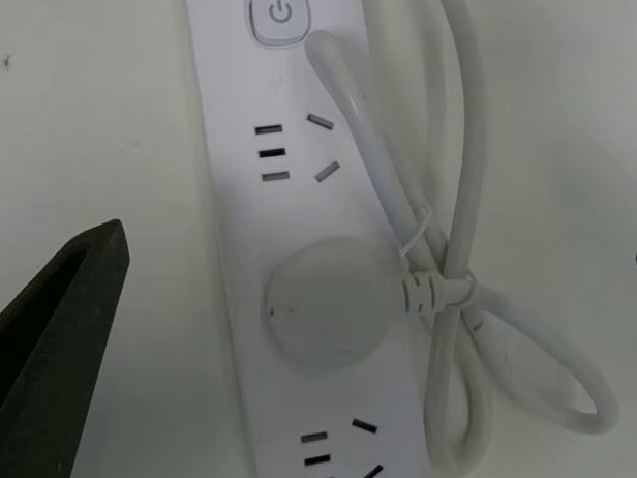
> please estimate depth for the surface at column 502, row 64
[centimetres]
approx. 24.0 cm
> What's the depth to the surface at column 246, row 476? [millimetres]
approx. 212 mm
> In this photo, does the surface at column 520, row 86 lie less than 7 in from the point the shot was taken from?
nope
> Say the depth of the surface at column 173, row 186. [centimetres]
approx. 21.3 cm
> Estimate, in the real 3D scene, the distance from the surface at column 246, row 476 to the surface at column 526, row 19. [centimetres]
approx. 18.6 cm
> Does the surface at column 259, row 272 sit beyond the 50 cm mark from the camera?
nope
